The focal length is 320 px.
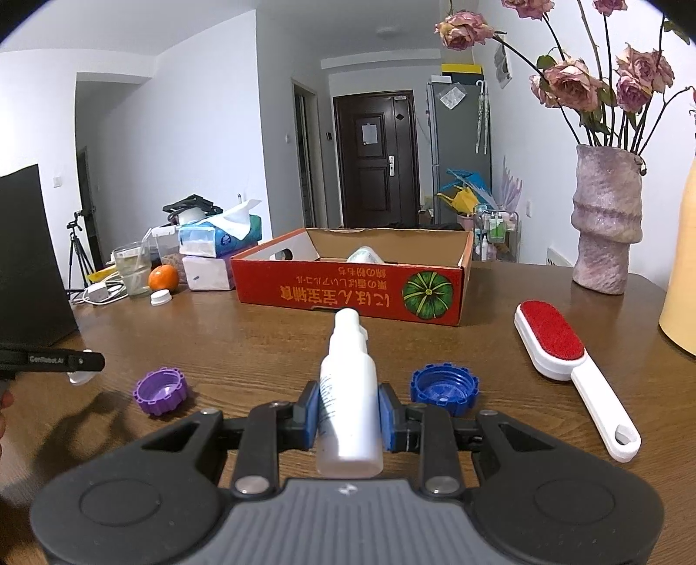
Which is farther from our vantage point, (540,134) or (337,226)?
(337,226)

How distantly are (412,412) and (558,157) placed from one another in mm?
1504

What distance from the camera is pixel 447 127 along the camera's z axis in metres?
2.51

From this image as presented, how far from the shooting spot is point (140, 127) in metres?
2.59

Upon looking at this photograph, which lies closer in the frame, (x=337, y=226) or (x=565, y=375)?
(x=565, y=375)

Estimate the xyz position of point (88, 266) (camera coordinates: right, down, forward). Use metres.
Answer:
(-2.234, -0.403, 2.082)

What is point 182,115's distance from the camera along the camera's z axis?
8.119ft

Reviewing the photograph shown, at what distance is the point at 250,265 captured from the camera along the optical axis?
443 millimetres

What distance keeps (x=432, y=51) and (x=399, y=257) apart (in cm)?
450.4

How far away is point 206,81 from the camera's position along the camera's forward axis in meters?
2.28

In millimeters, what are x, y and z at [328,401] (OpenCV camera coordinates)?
(-8, 35, 124)

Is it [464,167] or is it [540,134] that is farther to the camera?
[464,167]

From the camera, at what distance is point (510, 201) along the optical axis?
2.01m

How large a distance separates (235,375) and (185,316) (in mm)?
214

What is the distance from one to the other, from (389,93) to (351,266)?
4739 mm

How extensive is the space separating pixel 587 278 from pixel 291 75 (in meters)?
3.71

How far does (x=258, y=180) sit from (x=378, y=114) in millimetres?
2544

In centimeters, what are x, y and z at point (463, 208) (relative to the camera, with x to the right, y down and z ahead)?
(93.5, -85.7, 243.5)

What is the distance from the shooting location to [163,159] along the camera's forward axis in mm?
2711

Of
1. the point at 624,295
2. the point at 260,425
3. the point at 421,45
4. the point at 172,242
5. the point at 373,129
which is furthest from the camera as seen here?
the point at 373,129

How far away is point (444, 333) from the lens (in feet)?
1.17

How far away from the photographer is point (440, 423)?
0.274ft

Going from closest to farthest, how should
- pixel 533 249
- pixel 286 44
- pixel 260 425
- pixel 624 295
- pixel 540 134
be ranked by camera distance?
pixel 260 425 < pixel 624 295 < pixel 540 134 < pixel 533 249 < pixel 286 44
